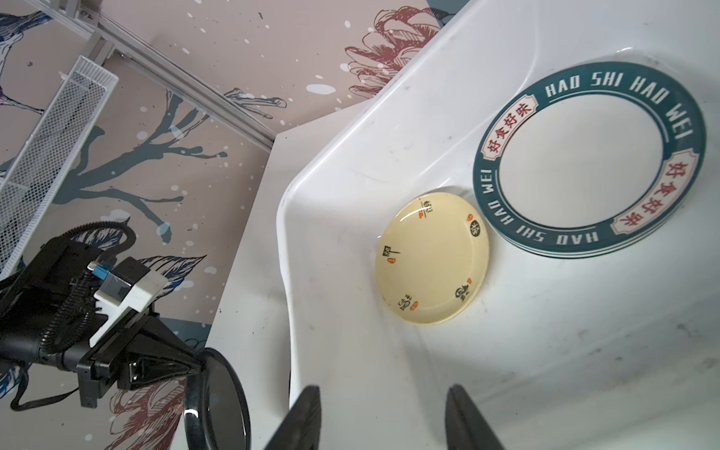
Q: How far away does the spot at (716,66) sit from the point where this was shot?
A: 235 mm
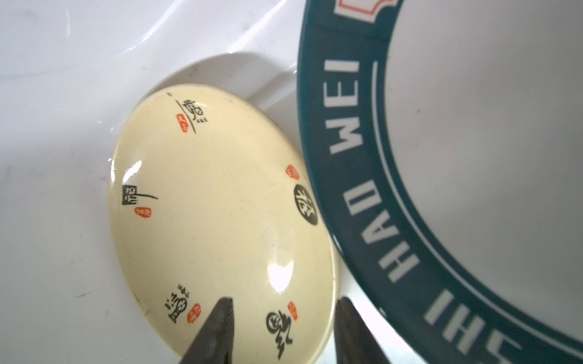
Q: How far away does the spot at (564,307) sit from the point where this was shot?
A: 83 mm
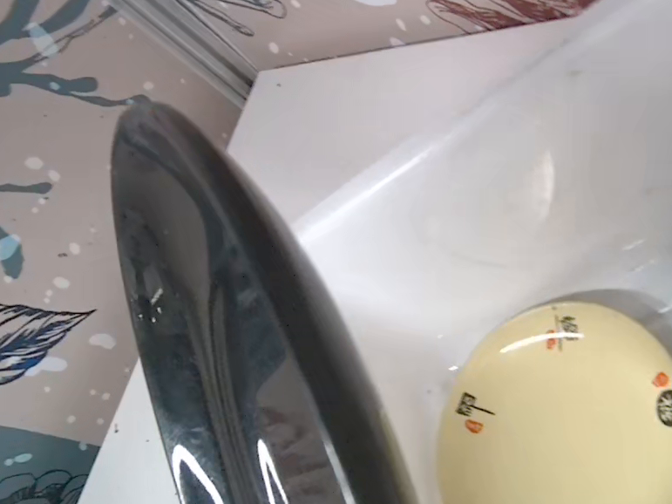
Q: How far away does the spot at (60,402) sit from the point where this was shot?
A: 729 mm
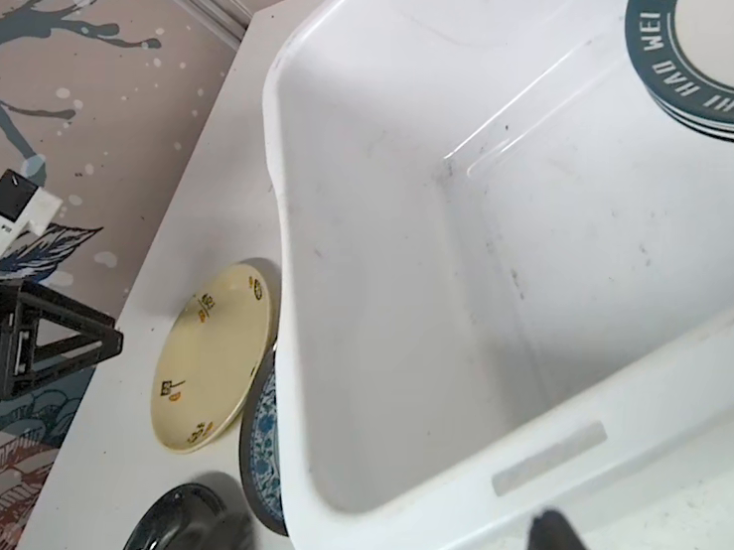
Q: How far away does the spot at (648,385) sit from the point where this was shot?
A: 189 mm
